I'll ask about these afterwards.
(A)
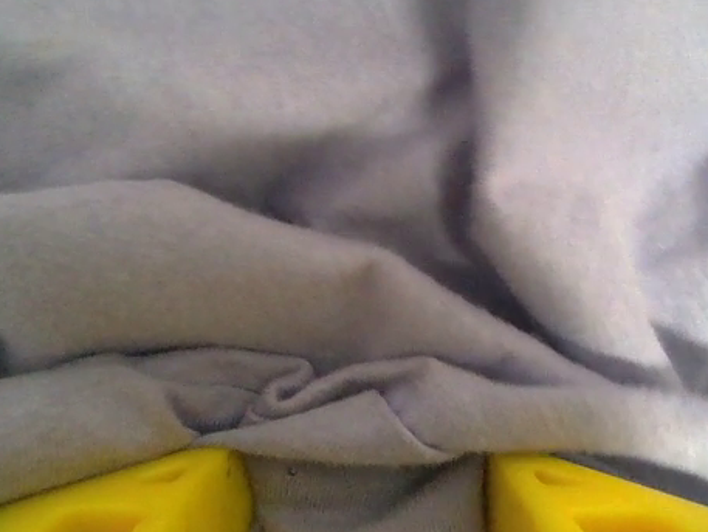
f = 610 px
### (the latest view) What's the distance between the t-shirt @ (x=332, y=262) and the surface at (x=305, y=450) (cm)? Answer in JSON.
{"value_cm": 2.6}

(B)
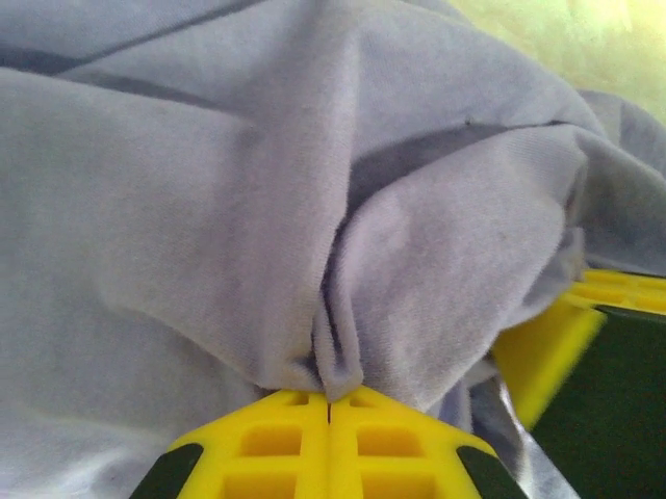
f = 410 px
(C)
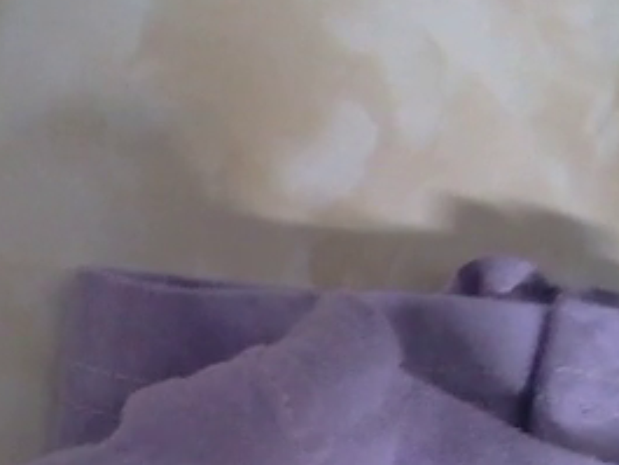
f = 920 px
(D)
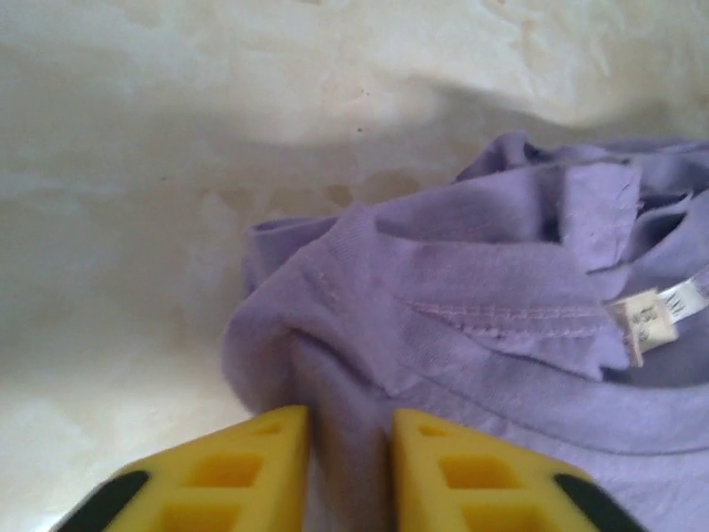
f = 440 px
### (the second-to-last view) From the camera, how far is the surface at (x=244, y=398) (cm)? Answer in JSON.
{"value_cm": 12.6}

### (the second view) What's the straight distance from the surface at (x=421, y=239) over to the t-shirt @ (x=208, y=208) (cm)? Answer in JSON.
{"value_cm": 4.6}

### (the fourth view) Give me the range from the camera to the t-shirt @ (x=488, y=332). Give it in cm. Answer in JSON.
{"value_cm": 10.1}

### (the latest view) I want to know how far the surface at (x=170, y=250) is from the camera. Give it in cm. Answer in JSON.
{"value_cm": 13.5}

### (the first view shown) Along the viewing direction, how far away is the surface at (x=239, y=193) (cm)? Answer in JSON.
{"value_cm": 9.5}

